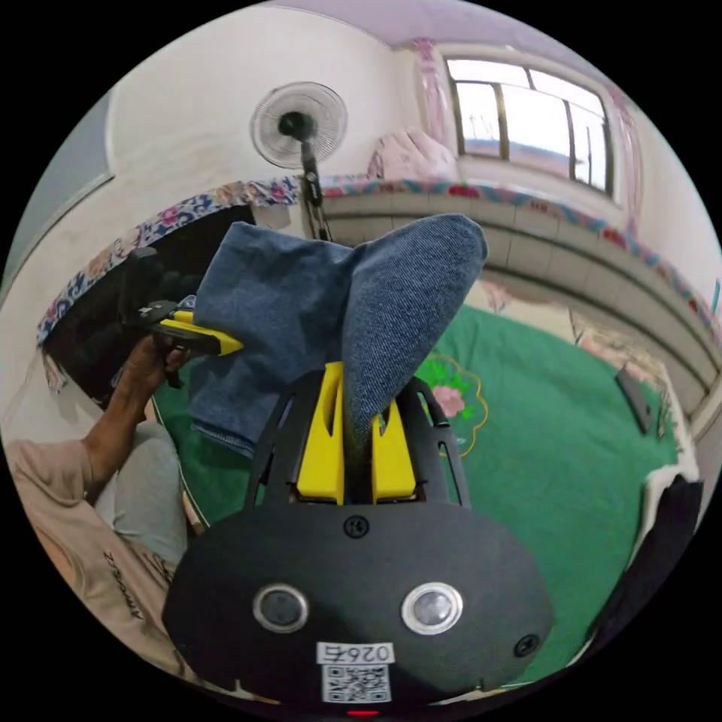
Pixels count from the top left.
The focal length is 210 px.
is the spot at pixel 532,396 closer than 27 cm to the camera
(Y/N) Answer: N
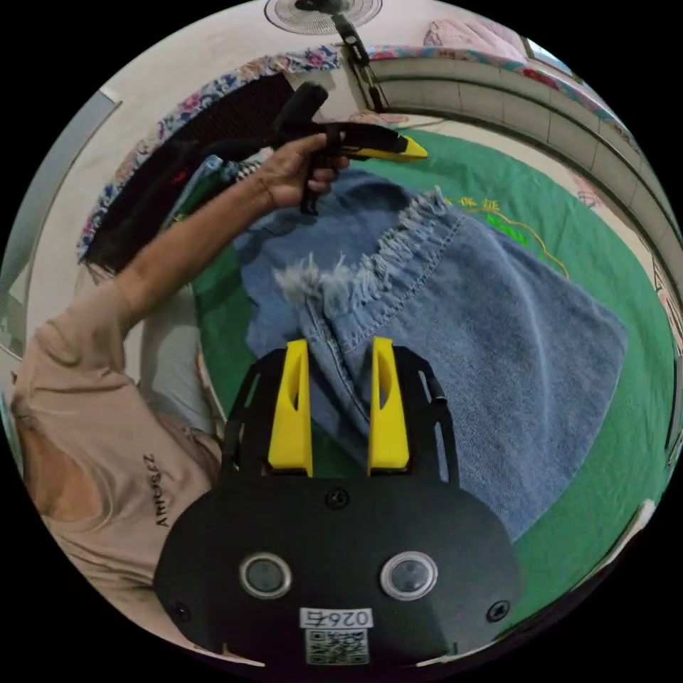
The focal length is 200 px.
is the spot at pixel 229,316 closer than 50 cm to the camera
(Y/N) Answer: Y
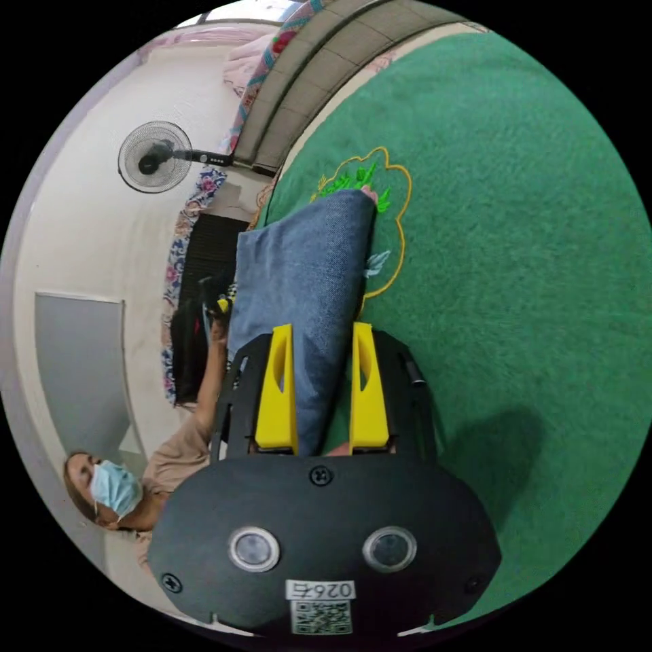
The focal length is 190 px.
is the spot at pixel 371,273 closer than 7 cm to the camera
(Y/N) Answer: N
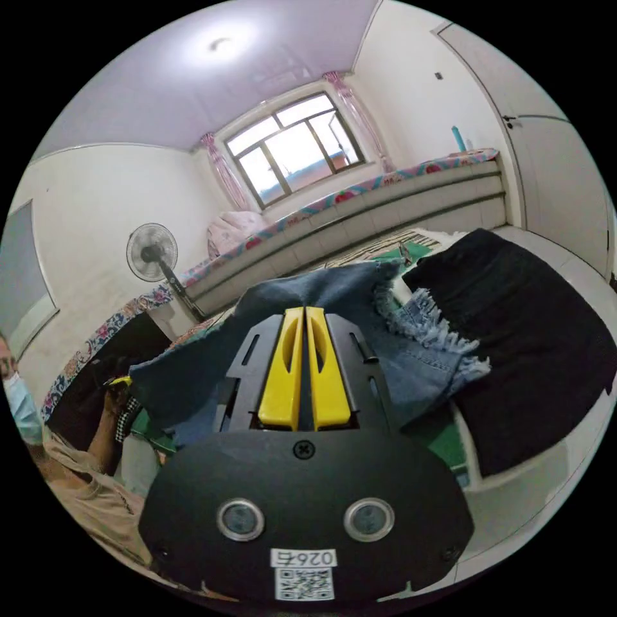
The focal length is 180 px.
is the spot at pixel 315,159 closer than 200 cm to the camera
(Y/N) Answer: N
